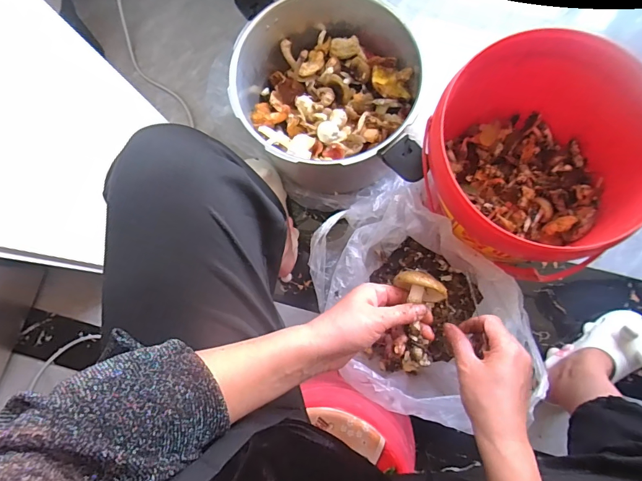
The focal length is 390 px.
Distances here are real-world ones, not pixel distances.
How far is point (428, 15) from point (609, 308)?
2.527 feet

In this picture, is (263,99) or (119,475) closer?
(119,475)

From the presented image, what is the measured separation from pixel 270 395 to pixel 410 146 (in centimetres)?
44.9

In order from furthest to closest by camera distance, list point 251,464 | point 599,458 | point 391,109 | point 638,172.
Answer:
point 391,109
point 638,172
point 599,458
point 251,464

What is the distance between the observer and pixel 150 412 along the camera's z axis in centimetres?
30.3

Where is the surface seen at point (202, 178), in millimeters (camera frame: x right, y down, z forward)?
(-110, -58, 380)

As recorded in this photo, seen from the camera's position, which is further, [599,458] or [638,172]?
[638,172]

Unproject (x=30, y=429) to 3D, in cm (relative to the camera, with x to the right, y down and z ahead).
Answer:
(-17.5, 11.5, 25.6)

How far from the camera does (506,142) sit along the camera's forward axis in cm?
71.9

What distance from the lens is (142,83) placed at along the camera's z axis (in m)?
0.964

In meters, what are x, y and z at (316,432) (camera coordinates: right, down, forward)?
(-0.004, 0.189, 0.386)

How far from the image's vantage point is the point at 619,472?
359mm

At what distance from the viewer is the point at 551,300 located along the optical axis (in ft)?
2.463

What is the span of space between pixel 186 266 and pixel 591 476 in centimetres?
47.8

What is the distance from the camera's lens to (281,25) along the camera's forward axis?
2.448 ft

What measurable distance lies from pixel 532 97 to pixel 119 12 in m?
0.931

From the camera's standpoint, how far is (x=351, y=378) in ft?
1.964

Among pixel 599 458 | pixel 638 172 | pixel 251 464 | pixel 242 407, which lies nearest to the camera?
pixel 251 464

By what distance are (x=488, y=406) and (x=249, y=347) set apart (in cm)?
22.2

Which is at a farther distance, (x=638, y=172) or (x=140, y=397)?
(x=638, y=172)

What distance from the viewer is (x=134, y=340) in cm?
36.5

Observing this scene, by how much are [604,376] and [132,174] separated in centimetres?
74.4

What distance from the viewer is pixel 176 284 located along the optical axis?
384 millimetres
